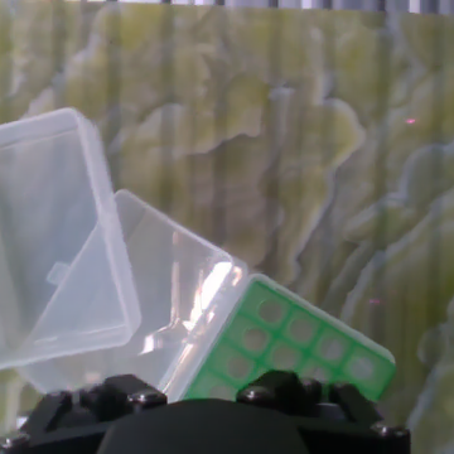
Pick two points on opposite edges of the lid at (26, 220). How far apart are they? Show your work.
Physical size ≈ 13.0 cm
Edges: (4, 125), (59, 356)
Size in pixels = √((59 − 4)² + (356 − 125)²) = 237 px
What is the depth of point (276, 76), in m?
0.423
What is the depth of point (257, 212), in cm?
42.4
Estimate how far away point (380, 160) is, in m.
0.423
